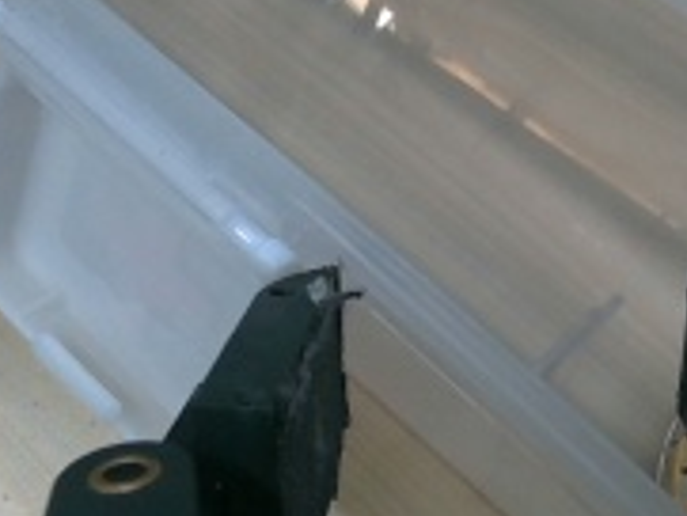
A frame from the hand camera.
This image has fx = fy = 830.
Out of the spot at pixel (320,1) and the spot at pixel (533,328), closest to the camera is the spot at pixel (533,328).
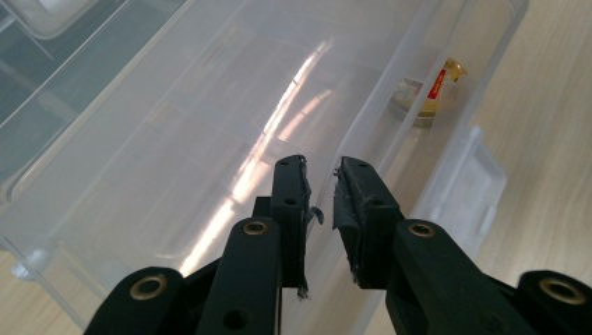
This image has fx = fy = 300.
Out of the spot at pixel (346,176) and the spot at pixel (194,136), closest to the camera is the spot at pixel (346,176).
